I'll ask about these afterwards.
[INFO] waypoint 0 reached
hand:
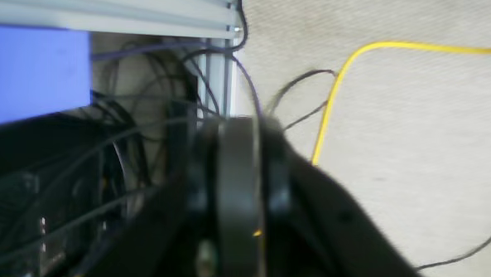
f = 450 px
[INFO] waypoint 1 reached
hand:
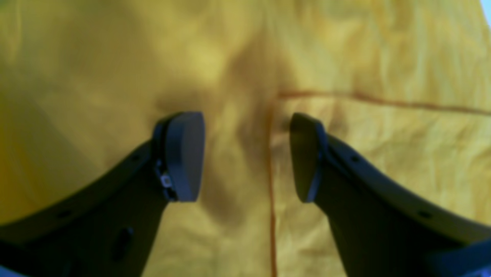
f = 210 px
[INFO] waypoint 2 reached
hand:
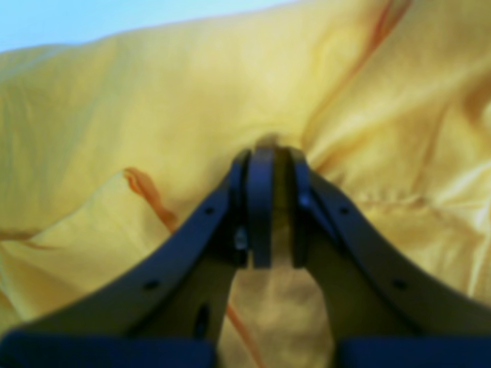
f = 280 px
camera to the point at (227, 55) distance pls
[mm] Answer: 132 mm or so.
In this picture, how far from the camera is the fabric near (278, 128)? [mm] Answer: Estimated at 125 mm.
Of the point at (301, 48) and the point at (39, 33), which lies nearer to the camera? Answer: That's the point at (301, 48).
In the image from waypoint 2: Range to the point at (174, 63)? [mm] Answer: 137 mm, roughly.
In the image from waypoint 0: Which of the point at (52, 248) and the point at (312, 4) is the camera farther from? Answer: The point at (312, 4) is further away.
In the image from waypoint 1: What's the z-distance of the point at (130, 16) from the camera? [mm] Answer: The point at (130, 16) sits about 157 mm away.
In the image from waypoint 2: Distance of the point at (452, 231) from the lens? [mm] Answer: It's roughly 107 mm from the lens.
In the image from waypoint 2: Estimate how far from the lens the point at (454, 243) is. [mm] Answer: Estimated at 106 mm.
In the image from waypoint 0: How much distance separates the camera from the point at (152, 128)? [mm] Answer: 781 mm.
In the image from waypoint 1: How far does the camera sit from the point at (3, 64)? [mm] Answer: Close to 150 mm.
